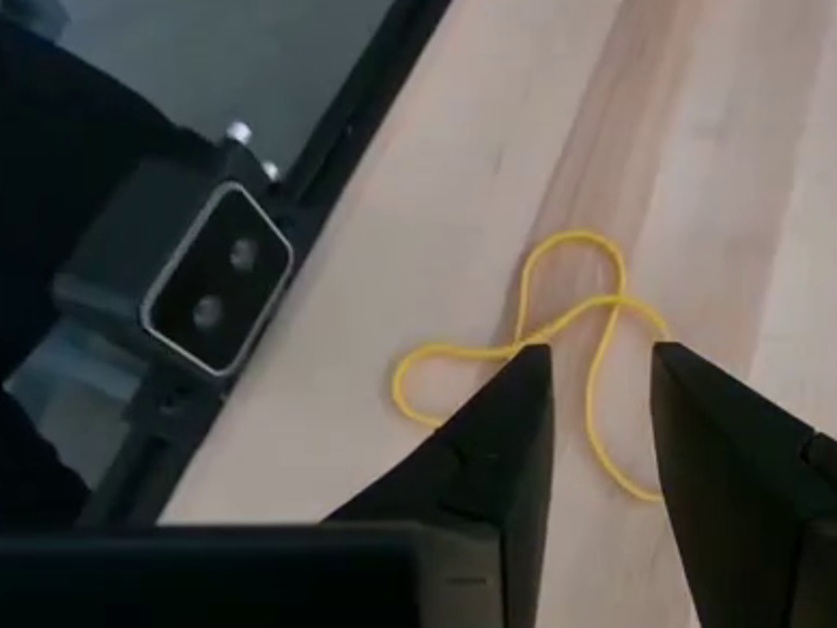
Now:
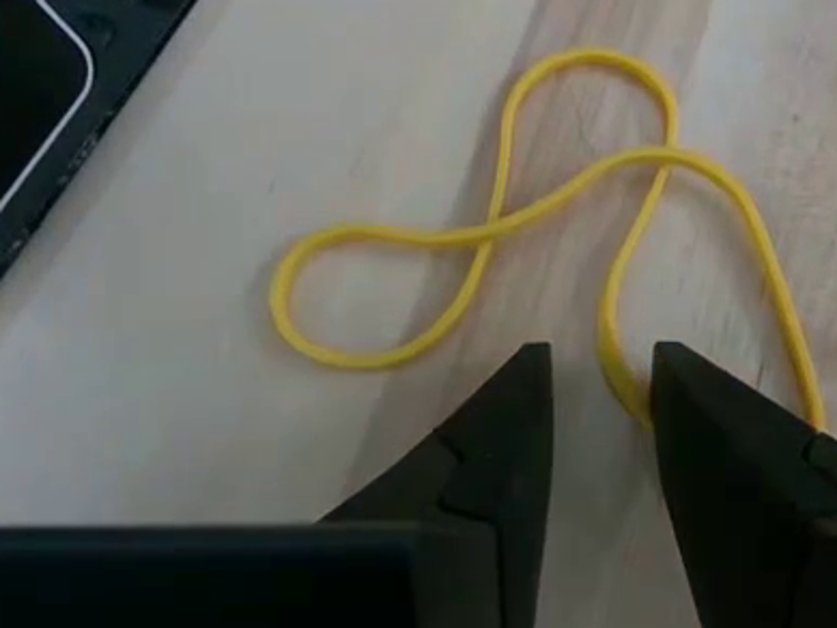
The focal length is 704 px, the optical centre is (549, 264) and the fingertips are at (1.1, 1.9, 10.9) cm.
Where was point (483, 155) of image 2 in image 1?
[510, 302]
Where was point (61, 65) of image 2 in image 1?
[277, 254]
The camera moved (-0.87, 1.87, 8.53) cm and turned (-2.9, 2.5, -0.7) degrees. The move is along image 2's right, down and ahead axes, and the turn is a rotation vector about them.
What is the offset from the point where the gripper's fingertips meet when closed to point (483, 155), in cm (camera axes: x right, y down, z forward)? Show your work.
Same point in image 1: (510, 302)
Lens distortion: small
Corrected for the turn = (510, 302) rotated by (2.9, -2.5, 0.7) degrees = (479, 266)
Parallax in y = 266 - 155 = 111 px
Pixels from centre = 266 - 264 = 2 px
Depth = (focal length * move down - pixels from centre * move ahead) / parallax = (704 * 1.87 - 2 * 8.53) / 111 = (1316.48 - 17.06) / 111 = 1299.42 / 111 = 11.7 cm
Right of the camera = (x - centre x) * depth / focal length = (483 - 549) * 11.7 / 704 = -1.1 cm
Down from the camera = (y - centre y) * depth / focal length = (155 - 264) * 11.7 / 704 = -1.8 cm
Offset = (right, down, depth) - fingertips = (-1.1, -1.8, 11.7) - (1.1, 1.9, 10.9) = (-2.2, -3.7, 0.8) cm
Between the fingers? no
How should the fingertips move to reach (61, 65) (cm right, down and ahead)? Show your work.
Same point in image 1: (277, 254)
Lens distortion: small
Corrected for the turn = (277, 254) rotated by (2.9, -2.5, 0.7) degrees = (241, 214)
Parallax in x = 241 - 61 = 180 px
Pixels from centre = 241 - 549 = -308 px
Depth = (focal length * move right - pixels from centre * move ahead) / parallax = (704 * (-0.87) - (-308) * 8.53) / 180 = (-612.48 - (-2627.24)) / 180 = 2014.76 / 180 = 11.2 cm
Right of the camera = (x - centre x) * depth / focal length = (61 - 549) * 11.2 / 704 = -7.8 cm
Down from the camera = (y - centre y) * depth / focal length = (65 - 264) * 11.2 / 704 = -3.2 cm
Offset = (right, down, depth) - fingertips = (-7.8, -3.2, 11.2) - (1.1, 1.9, 10.9) = (-8.9, -5.1, 0.3) cm
Between the fingers? no
